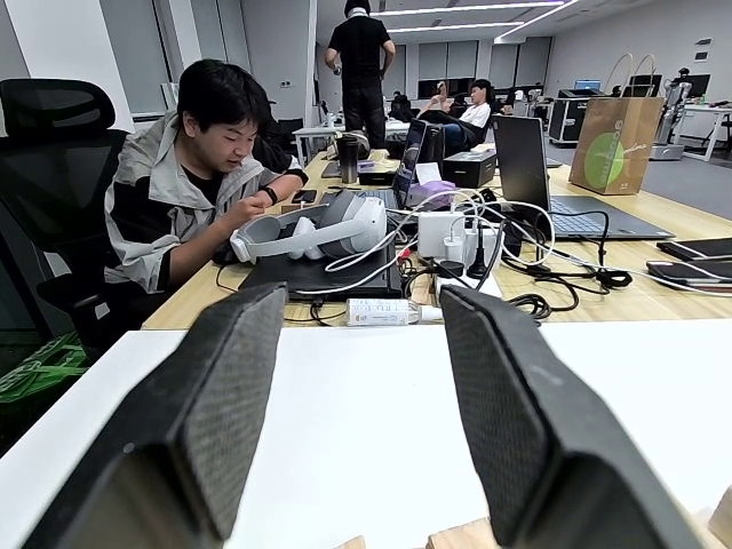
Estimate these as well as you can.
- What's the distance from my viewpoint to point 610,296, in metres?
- I'd estimate 0.537 m.
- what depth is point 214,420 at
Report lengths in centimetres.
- Around 6.0 cm.
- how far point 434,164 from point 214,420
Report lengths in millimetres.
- About 1126 mm, straight-line.
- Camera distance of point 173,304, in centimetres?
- Its depth is about 56.4 cm.
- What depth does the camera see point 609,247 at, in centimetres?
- Around 71.1 cm.
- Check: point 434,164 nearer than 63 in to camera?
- Yep
